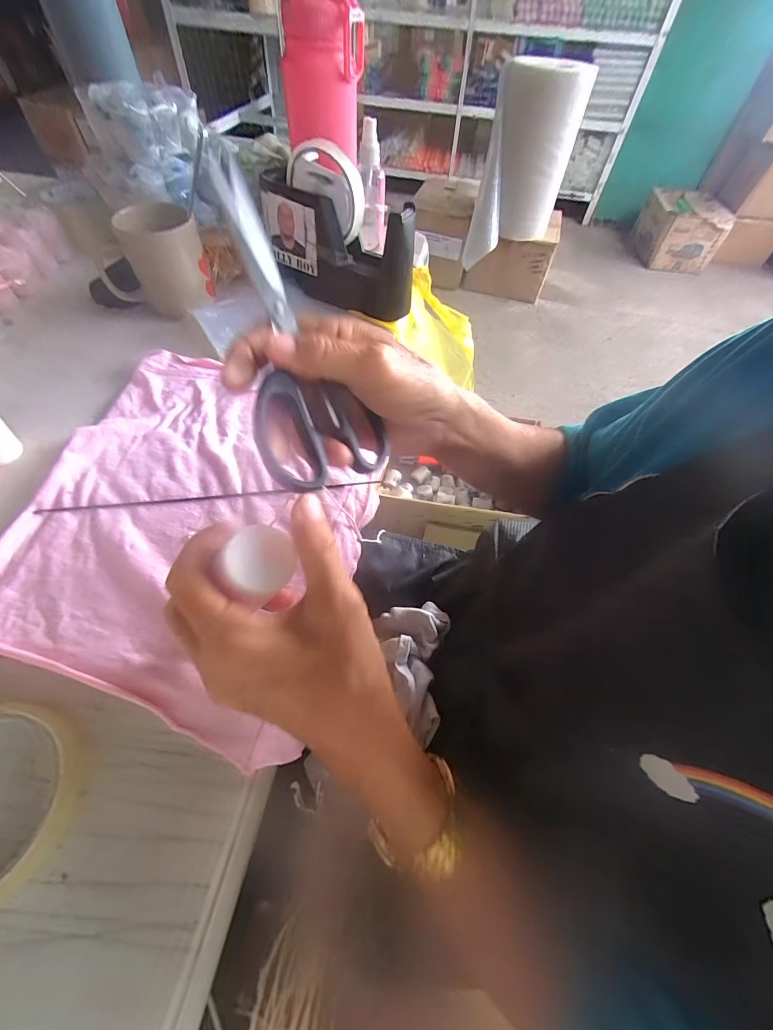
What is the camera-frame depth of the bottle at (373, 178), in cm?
48.4
